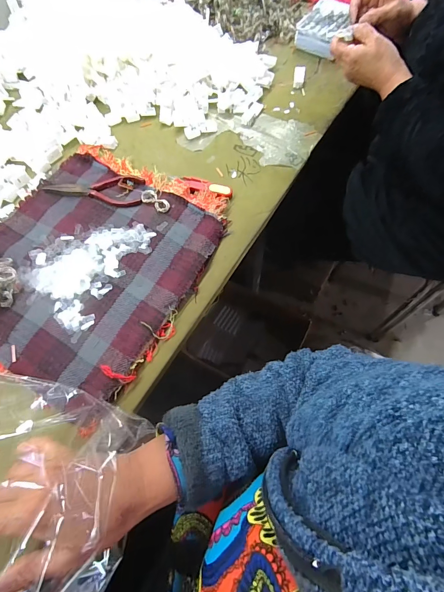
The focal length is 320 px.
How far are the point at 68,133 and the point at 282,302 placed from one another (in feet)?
2.764

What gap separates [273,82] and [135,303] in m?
0.512

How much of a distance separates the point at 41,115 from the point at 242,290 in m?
0.778

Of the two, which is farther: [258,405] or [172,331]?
[172,331]

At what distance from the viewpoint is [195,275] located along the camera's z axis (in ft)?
1.405

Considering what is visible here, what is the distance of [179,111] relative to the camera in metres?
0.567

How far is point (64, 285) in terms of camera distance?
0.416m

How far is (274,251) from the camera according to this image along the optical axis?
1141mm

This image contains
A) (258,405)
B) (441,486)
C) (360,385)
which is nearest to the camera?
(441,486)

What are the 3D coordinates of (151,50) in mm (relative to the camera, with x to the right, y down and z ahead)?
(-133, -466, 604)

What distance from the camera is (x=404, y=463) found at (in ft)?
0.532

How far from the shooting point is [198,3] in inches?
26.94

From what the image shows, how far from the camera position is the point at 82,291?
0.416 metres

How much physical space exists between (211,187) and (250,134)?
0.487 ft

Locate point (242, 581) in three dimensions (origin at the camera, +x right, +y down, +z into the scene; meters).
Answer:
(0.014, 0.202, 0.225)

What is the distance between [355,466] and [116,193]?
0.460m

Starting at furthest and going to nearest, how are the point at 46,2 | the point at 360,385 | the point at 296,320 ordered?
the point at 296,320, the point at 46,2, the point at 360,385

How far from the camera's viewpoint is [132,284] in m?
0.424

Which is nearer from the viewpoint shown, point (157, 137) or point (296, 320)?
point (157, 137)

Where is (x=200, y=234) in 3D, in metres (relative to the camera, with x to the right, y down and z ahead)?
(-0.030, -0.087, 0.452)

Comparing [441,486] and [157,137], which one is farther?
[157,137]

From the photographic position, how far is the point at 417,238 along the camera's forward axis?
626mm

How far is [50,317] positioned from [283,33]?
0.725 m
